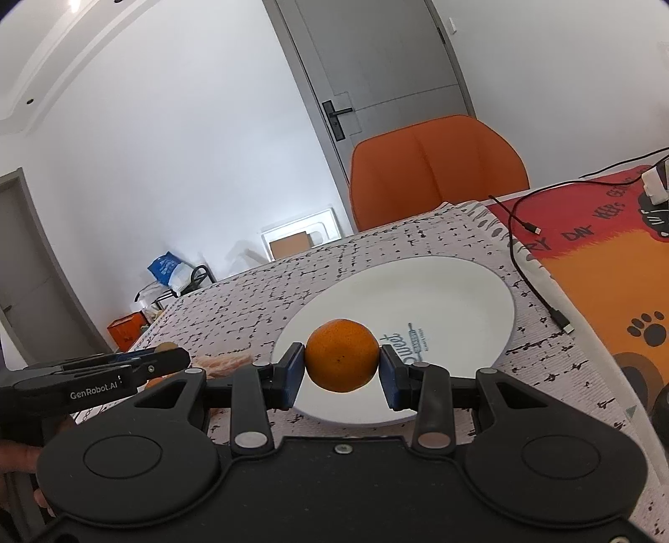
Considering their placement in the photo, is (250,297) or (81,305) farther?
(81,305)

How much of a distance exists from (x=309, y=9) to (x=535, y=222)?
5.554 ft

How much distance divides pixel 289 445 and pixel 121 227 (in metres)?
2.462

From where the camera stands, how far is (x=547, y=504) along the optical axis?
0.106ft

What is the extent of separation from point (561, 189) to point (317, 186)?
4.676ft

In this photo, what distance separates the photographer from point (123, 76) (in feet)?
4.501

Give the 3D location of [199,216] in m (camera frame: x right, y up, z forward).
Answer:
(-0.927, 0.381, 1.829)

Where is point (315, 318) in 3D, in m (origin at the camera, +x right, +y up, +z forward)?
(-0.028, -0.042, 0.308)

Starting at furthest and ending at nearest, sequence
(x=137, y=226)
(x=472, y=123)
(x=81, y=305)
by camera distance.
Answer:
1. (x=81, y=305)
2. (x=137, y=226)
3. (x=472, y=123)

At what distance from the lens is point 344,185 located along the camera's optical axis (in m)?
1.688

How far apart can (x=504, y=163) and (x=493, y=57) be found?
726 mm

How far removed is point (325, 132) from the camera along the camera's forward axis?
1.565 metres

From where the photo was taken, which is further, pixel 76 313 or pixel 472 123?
pixel 76 313

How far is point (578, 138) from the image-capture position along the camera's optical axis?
68.8 centimetres

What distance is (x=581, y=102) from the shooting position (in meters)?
0.592

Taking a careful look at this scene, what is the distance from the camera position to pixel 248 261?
5.910 ft

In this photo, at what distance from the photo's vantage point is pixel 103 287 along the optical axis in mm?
2086
